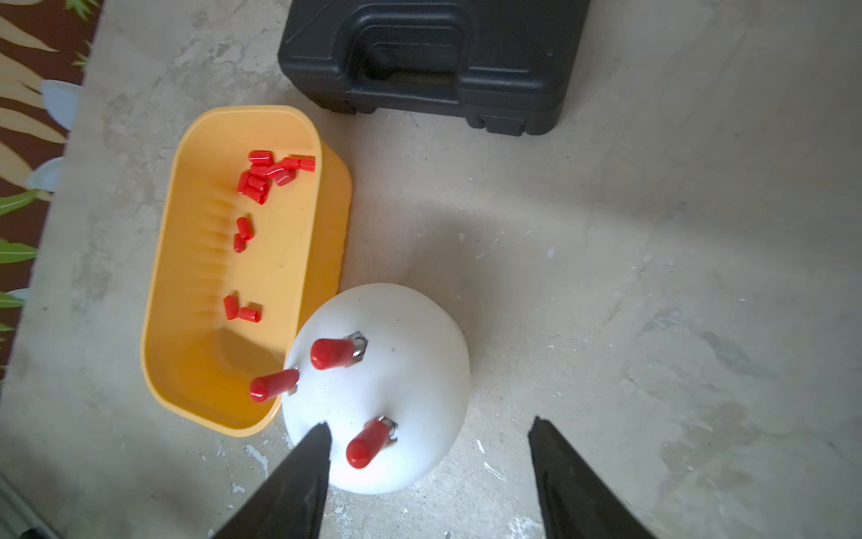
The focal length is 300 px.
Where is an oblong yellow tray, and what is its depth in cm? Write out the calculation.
Pixel: (160, 279)
Endpoints: (157, 253), (339, 285)
Apparent span = √((339 - 157)² + (285 - 253)²) = 185 px
Actual span ≈ 16.8 cm
Depth = focal length × actual span / apparent span = 300 × 16.8 / 185 = 27.2 cm
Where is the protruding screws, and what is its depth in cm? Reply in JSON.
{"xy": [358, 346], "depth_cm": 15.2}
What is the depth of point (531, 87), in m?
0.189
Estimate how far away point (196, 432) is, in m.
0.330
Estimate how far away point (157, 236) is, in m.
0.373
